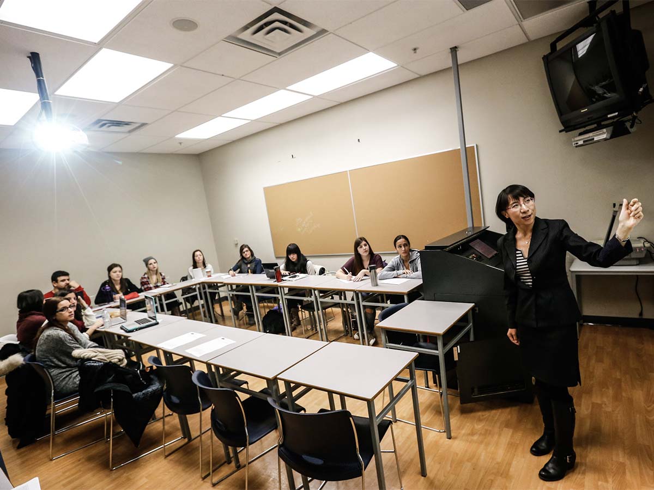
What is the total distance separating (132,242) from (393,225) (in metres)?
4.50

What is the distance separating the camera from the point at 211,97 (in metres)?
3.94

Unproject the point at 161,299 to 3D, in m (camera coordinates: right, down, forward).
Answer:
(-2.66, 0.87, 5.65)

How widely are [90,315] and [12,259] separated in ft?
6.75

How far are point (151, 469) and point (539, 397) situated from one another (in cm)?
256

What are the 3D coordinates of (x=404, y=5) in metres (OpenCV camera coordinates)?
(0.57, -1.79, 2.62)

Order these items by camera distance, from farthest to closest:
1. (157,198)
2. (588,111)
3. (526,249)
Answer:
1. (157,198)
2. (588,111)
3. (526,249)

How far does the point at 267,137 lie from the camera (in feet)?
19.6

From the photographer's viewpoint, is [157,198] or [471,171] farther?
[157,198]

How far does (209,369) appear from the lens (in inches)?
95.3

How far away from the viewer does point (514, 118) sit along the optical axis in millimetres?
3826

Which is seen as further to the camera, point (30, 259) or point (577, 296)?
point (30, 259)

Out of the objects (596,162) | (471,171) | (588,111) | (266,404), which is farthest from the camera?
(471,171)

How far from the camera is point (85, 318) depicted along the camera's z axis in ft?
12.7

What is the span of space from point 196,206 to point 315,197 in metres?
2.91

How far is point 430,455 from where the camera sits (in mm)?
2215

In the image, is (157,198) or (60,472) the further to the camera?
(157,198)

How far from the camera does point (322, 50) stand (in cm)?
318

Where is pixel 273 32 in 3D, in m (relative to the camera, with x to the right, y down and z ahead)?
(-0.42, -1.66, 2.75)

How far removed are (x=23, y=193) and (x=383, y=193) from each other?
5.08 metres

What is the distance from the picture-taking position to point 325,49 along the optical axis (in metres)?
3.17

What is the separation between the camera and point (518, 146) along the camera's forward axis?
386 cm

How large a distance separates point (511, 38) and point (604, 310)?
9.65ft
